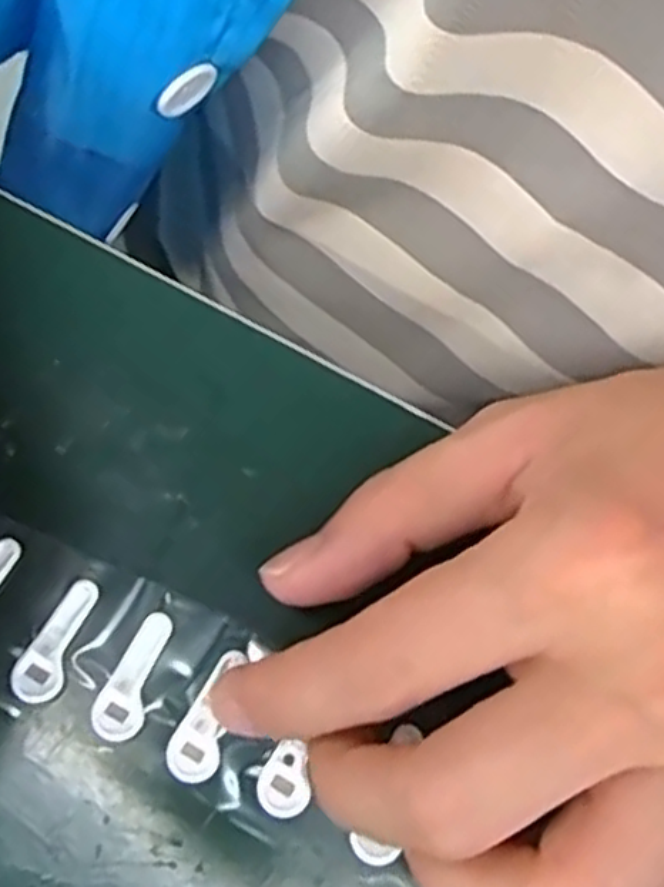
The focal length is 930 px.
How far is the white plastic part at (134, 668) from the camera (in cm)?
20.3
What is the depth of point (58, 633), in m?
0.204
